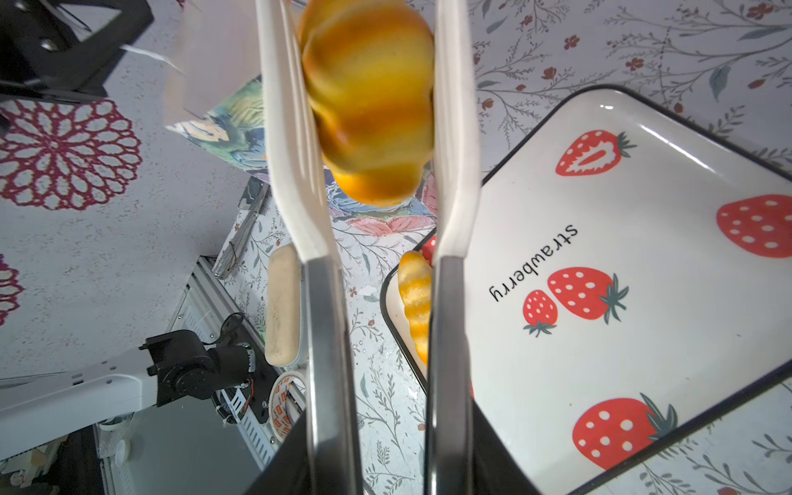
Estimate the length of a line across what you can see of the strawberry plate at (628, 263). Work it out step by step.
Real size ≈ 32.0 cm
Edge pixels: (628, 91), (628, 468)
Size in the image = 468 - 91 = 377 px
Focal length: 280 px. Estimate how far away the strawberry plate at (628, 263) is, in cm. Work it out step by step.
Depth = focal length · real size / size in the image = 280 · 32.0 / 377 = 23.8 cm
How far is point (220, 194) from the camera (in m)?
0.652
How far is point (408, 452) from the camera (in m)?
0.327
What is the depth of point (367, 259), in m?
0.418
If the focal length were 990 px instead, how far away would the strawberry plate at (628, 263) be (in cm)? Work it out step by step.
Depth = focal length · real size / size in the image = 990 · 32.0 / 377 = 84.0 cm
